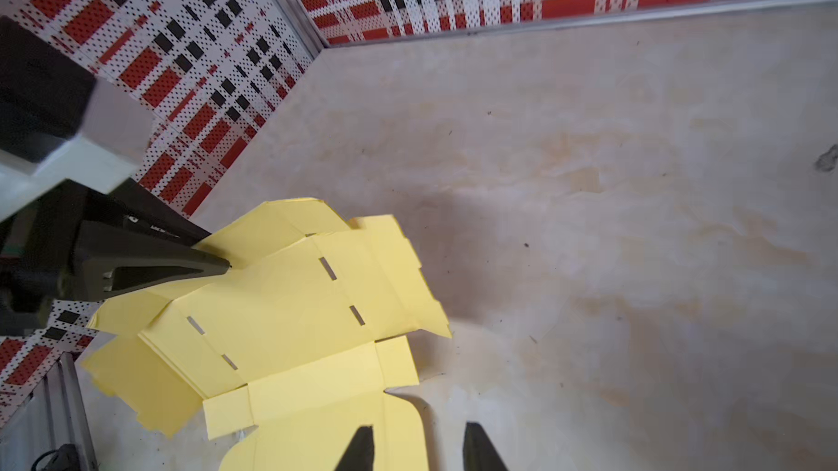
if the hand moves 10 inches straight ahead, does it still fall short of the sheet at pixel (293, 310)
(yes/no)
No.
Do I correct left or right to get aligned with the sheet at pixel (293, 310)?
left
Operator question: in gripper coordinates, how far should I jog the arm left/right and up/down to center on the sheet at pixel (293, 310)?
Left by 3.8 inches / down by 2.2 inches.
